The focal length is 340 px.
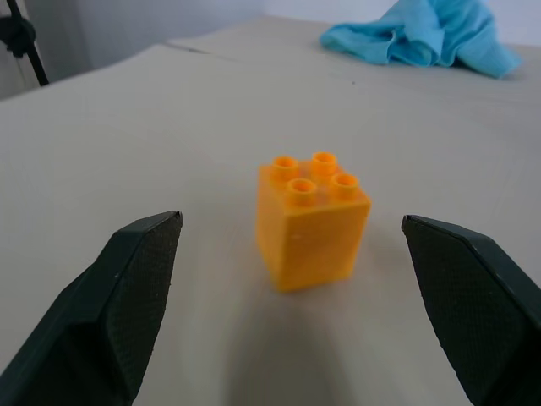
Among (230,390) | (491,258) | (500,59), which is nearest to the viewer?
(491,258)

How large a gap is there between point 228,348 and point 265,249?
1.61 inches

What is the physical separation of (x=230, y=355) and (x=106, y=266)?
0.177ft

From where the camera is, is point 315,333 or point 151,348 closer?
point 151,348

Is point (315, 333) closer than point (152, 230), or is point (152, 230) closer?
point (152, 230)

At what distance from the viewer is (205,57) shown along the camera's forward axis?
16.01 inches

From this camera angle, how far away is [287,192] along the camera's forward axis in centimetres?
11.4

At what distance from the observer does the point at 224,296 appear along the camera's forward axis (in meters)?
0.118

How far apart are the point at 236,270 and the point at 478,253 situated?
0.270 feet

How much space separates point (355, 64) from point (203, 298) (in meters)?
0.377

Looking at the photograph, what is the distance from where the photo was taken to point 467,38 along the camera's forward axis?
0.407m

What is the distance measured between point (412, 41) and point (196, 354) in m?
0.450

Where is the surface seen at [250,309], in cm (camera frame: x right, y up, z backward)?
(-0.7, -3.6, -11.6)

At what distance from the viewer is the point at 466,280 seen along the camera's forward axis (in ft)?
0.239

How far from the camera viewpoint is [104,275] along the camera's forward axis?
63 millimetres

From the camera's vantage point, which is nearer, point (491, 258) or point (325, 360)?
point (491, 258)

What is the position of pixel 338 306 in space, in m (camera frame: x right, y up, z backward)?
(0.024, -0.036, -0.118)

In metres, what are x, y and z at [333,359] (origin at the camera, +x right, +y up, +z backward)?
(0.020, -0.049, -0.104)

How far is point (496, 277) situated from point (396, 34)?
1.472ft

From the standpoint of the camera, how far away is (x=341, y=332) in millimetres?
110

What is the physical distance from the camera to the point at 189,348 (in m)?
0.101

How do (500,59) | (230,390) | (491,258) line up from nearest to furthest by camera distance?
(491,258) → (230,390) → (500,59)

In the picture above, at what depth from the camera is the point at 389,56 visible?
0.425 meters
